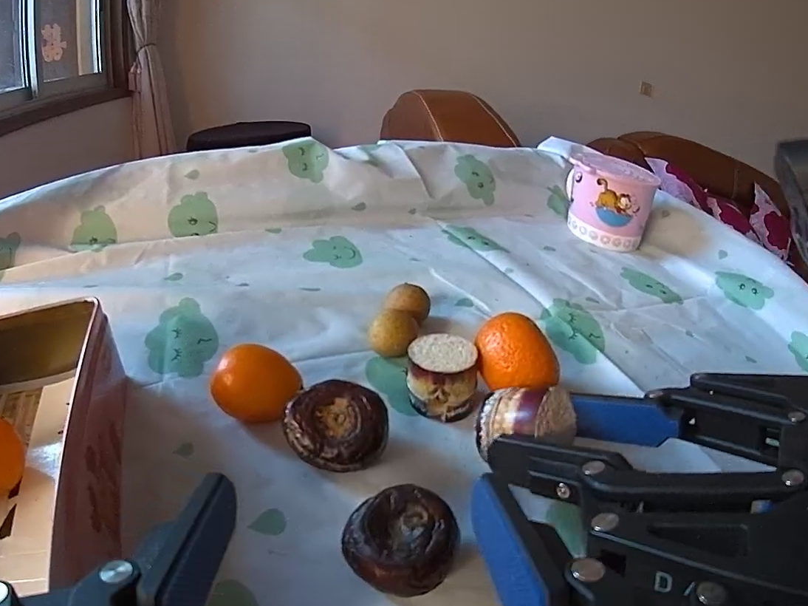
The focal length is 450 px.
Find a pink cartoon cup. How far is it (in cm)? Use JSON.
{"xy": [610, 192], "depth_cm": 36.6}
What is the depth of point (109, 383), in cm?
18.1
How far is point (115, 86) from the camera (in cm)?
167.8
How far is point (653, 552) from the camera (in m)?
0.072
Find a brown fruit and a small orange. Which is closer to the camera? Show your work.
Brown fruit: pixel (409, 298), depth ≈ 24.9 cm
Small orange: pixel (253, 382), depth ≈ 18.5 cm
Depths: 18.5 < 24.9
Closer: small orange
